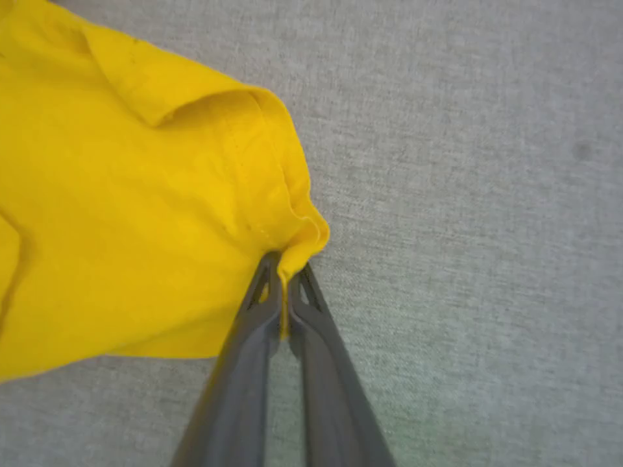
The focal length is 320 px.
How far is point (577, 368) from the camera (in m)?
0.094
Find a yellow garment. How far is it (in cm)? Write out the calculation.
Location: (119, 159)
Edges: (89, 23), (94, 354)
Size in pixels = √((94 − 89)² + (354 − 23)²) = 331 px
Actual size ≈ 11.1 cm
Distance from the camera = focal length × actual size / size in pixels = 320 × 11.1 / 331 = 10.7 cm
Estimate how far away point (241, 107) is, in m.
0.107
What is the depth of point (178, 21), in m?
0.119
